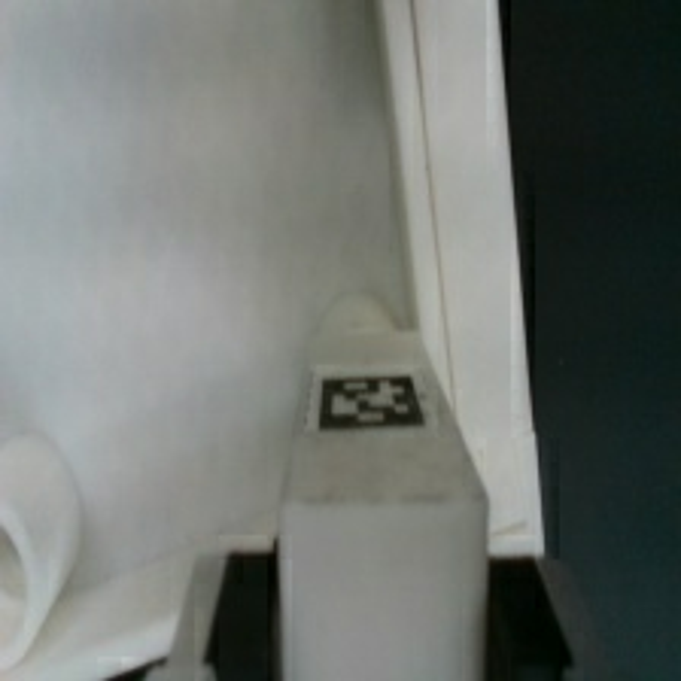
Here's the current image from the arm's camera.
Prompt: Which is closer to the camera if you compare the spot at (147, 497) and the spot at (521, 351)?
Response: spot at (521, 351)

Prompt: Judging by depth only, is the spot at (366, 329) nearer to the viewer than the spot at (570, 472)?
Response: Yes

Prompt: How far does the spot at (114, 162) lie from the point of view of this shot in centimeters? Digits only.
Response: 15.0

